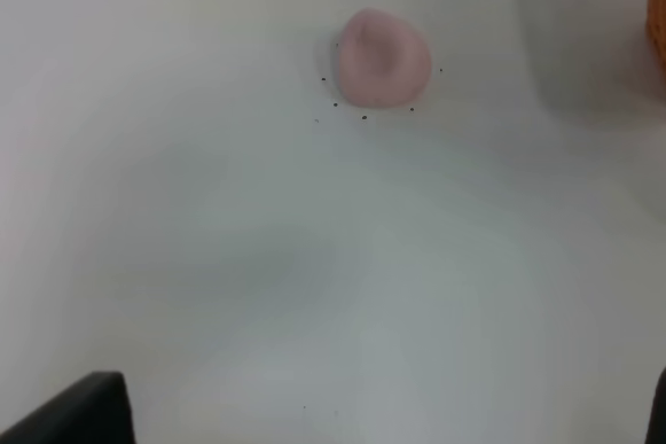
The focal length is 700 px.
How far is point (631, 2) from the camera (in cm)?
55.1
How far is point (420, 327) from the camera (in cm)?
40.2
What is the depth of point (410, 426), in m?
0.37
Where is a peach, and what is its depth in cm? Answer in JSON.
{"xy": [384, 57], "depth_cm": 48.3}
